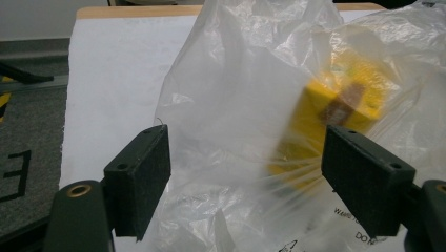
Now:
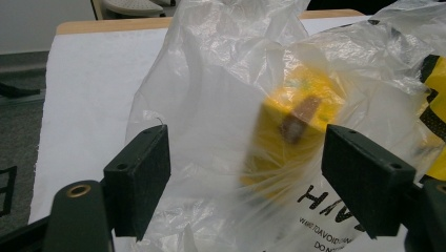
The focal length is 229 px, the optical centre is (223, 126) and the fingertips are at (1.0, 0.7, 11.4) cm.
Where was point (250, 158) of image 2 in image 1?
[286, 145]
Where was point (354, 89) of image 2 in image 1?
[407, 75]
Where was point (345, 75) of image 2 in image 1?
[399, 59]
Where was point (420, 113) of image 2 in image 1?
out of view
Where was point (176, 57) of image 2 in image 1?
[212, 38]
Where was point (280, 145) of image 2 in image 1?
[322, 132]
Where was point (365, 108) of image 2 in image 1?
[415, 97]
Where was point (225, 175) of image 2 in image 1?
[256, 163]
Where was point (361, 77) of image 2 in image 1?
[416, 62]
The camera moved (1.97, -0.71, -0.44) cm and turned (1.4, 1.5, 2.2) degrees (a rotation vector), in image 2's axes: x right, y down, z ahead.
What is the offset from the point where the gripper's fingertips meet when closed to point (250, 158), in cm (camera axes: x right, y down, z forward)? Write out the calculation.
In image 1: (286, 145)
Lens distortion: small
Without the rotation = (286, 145) rotated by (-1.4, -1.5, -2.2) degrees = (281, 148)
Parallax in x = 281 - 250 = 31 px
Pixels from centre = 281 - 223 = 58 px
Depth = (focal length * move right - pixels from centre * move ahead) / parallax = (229 * 1.97 - 58 * (-0.44)) / 31 = (451.13 - (-25.52)) / 31 = 476.65 / 31 = 15.4 cm
Right of the camera = (x - centre x) * depth / focal length = (250 - 223) * 15.4 / 229 = 1.8 cm
Down from the camera = (y - centre y) * depth / focal length = (158 - 126) * 15.4 / 229 = 2.2 cm
Offset = (right, down, depth) - fingertips = (1.8, 2.2, 15.4) - (1.0, 0.7, 11.4) = (0.8, 1.5, 4.0) cm
Would closing now pinch that exact spot? no
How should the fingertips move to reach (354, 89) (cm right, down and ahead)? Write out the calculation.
In image 1: (407, 75)
Lens distortion: small
Without the rotation = (407, 75) rotated by (-1.4, -1.5, -2.2) degrees = (394, 75)
Parallax in x = 394 - 354 = 40 px
Pixels from centre = 394 - 223 = 171 px
Depth = (focal length * move right - pixels from centre * move ahead) / parallax = (229 * 1.97 - 171 * (-0.44)) / 40 = (451.13 - (-75.24)) / 40 = 526.37 / 40 = 13.2 cm
Right of the camera = (x - centre x) * depth / focal length = (354 - 223) * 13.2 / 229 = 7.6 cm
Down from the camera = (y - centre y) * depth / focal length = (89 - 126) * 13.2 / 229 = -2.1 cm
Offset = (right, down, depth) - fingertips = (7.6, -2.1, 13.2) - (1.0, 0.7, 11.4) = (6.6, -2.8, 1.8) cm
Would closing now pinch that exact spot? no
